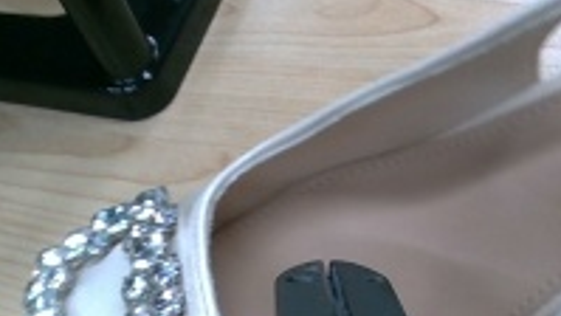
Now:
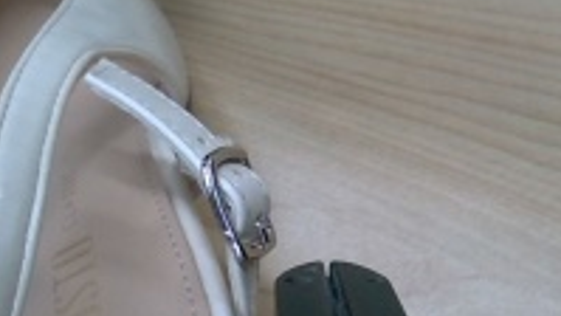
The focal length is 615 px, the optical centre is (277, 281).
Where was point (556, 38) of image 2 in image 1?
[433, 289]
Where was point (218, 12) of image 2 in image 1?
hidden
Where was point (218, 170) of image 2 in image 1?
out of view
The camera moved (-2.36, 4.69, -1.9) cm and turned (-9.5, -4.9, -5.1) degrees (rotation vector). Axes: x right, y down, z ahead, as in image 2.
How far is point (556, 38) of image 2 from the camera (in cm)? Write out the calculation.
Same point in image 1: (433, 289)
Lens distortion: small
With the camera's turn undone = (433, 289) rotated by (9.5, 4.9, 5.1) degrees = (496, 202)
Disparity in y = 202 − 38 = 164 px
Pixels from centre = 202 − 281 = -79 px
Depth = (focal length × move down − pixels from centre × move ahead) ÷ disparity = (615 × 4.69 − (-79) × (-1.9)) ÷ 164 = (2884.35 − 150.1) ÷ 164 = 2734.25 ÷ 164 = 16.7 cm
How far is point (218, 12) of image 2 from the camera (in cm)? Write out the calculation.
Same point in image 1: hidden, so can't triangulate
Estimated depth ≈ 19.6 cm
